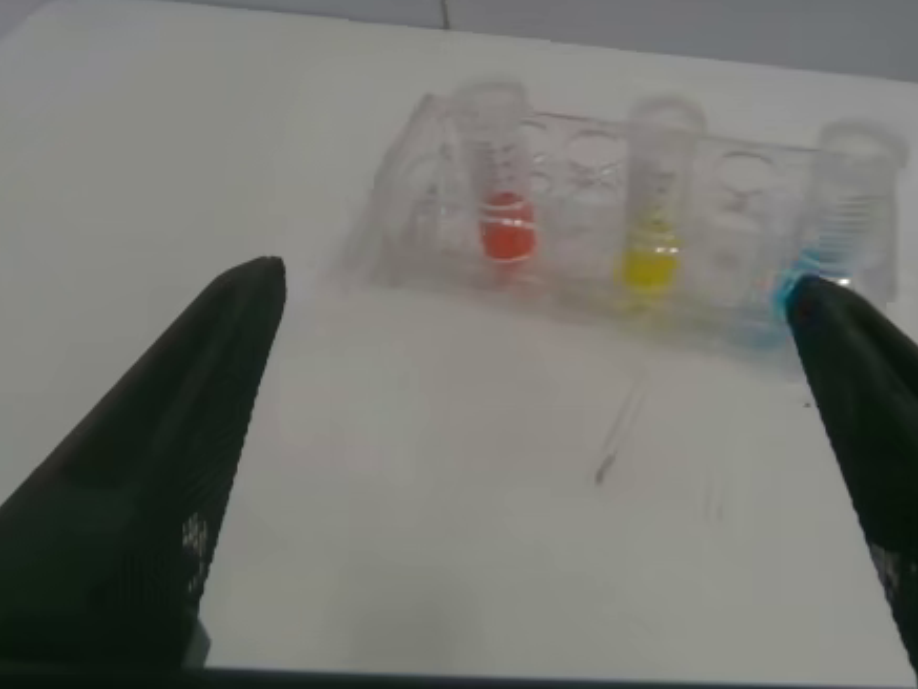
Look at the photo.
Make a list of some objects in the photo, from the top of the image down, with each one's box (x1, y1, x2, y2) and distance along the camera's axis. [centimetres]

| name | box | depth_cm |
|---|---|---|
| clear plastic tube rack | [353, 82, 907, 349] | 30.3 |
| tube with yellow liquid | [622, 97, 706, 311] | 27.2 |

